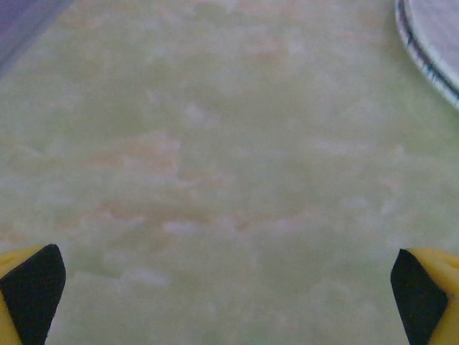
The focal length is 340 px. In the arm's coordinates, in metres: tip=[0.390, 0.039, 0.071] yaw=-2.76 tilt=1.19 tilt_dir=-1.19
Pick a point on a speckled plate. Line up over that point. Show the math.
Speckled plate: at (452, 3)
Going straight down, the gripper lands at: (228, 295)
Offset right in the image ≈ 0.149 m
Offset up in the image ≈ 0.178 m
Image right, in the arm's axes = (cos(yaw), sin(yaw)) = (cos(-2.76), sin(-2.76)) = (-0.928, -0.372)
Image up, in the arm's axes = (-sin(yaw), cos(yaw)) = (0.372, -0.928)
Move = offset right * image right + offset up * image up = 0.149 * (-0.928, -0.372) + 0.178 * (0.372, -0.928) = (-0.072, -0.221) m
Target = tip + move = (0.390, 0.039) + (-0.072, -0.221) = (0.318, -0.182) m
Length of the move = sqrt((-0.072)^2 + (-0.221)^2) = 0.232 m
Lined up before the move (within 0.02 m)? 0.232 >= 0.02, so no
